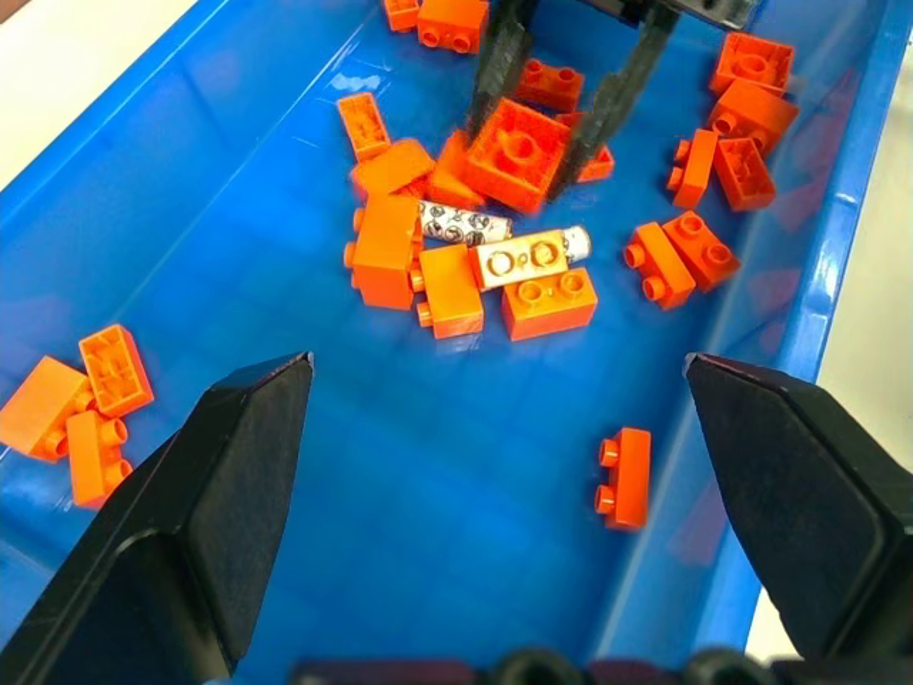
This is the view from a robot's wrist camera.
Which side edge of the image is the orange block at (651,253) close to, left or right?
Right.

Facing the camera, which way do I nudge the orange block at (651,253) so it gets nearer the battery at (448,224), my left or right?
Right.

